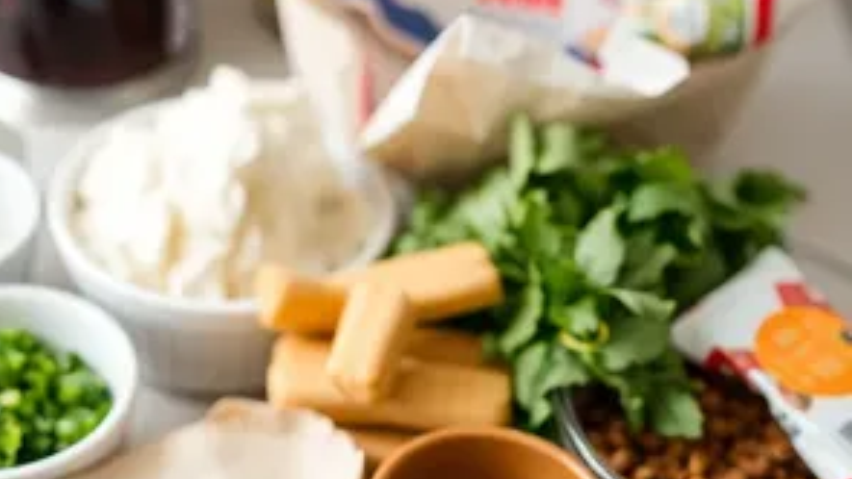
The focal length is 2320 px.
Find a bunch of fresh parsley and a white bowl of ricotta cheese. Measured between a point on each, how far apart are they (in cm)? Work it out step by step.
Bunch of fresh parsley: pixel (602, 261), depth ≈ 71.8 cm
White bowl of ricotta cheese: pixel (209, 223), depth ≈ 75.0 cm
Offset in the image plane ≈ 12.4 cm
Depth offset = 75.0 - 71.8 = 3.2 cm
Straight-line distance = sqrt(offset in the image plane^2 + depth offset^2) = sqrt(12.4^2 + 3.2^2) = 12.8 cm
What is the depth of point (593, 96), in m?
0.76
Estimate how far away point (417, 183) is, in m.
0.80
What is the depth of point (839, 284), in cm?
78.4
